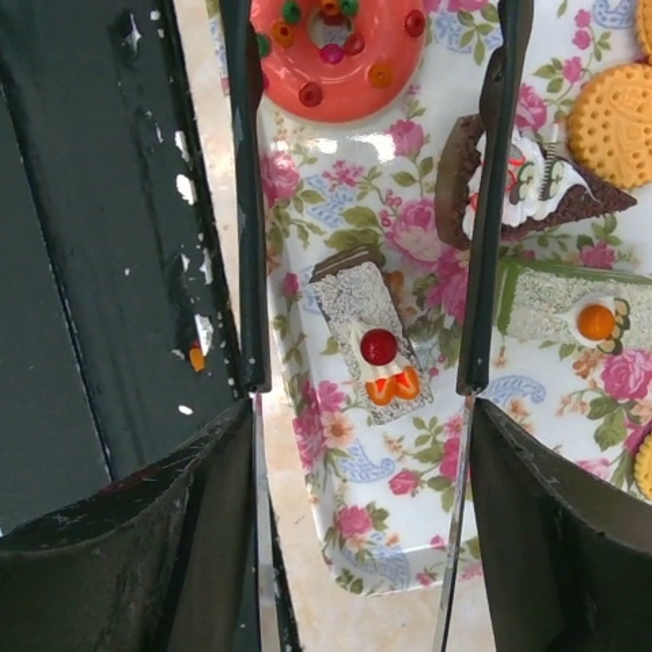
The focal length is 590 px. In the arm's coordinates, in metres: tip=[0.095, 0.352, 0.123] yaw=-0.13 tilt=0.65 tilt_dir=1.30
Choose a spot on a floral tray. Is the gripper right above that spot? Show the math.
Floral tray: pixel (347, 175)
Spot straight below the gripper: (349, 344)
Gap right in the image ≈ 0.001 m
Gap up in the image ≈ 0.061 m
Image right, in the arm's axes = (cos(yaw), sin(yaw)) = (cos(-0.13), sin(-0.13)) = (0.992, -0.130)
Image up, in the arm's axes = (-sin(yaw), cos(yaw)) = (0.130, 0.992)
Move = gap right × image right + gap up × image up = 0.001 × (0.992, -0.130) + 0.061 × (0.130, 0.992) = (0.009, 0.060) m
Target = tip + move = (0.095, 0.352) + (0.009, 0.060) = (0.104, 0.412) m
Distance to move = √(0.009² + 0.060²) = 0.061 m
Lined up (within 0.02 m)? 0.061 ≥ 0.02, so no
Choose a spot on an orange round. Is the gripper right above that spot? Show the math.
Orange round: pixel (595, 318)
Spot straight below the gripper: (349, 344)
Gap right in the image ≈ 0.089 m
Gap up in the image ≈ 0.011 m
Image right, in the arm's axes = (cos(yaw), sin(yaw)) = (cos(-0.13), sin(-0.13)) = (0.992, -0.130)
Image up, in the arm's axes = (-sin(yaw), cos(yaw)) = (0.130, 0.992)
Move = gap right × image right + gap up × image up = 0.089 × (0.992, -0.130) + 0.011 × (0.130, 0.992) = (0.090, -0.001) m
Target = tip + move = (0.095, 0.352) + (0.090, -0.001) = (0.185, 0.351) m
Distance to move = √(0.090² + (-0.001)²) = 0.090 m
Lined up (within 0.02 m)? 0.090 ≥ 0.02, so no
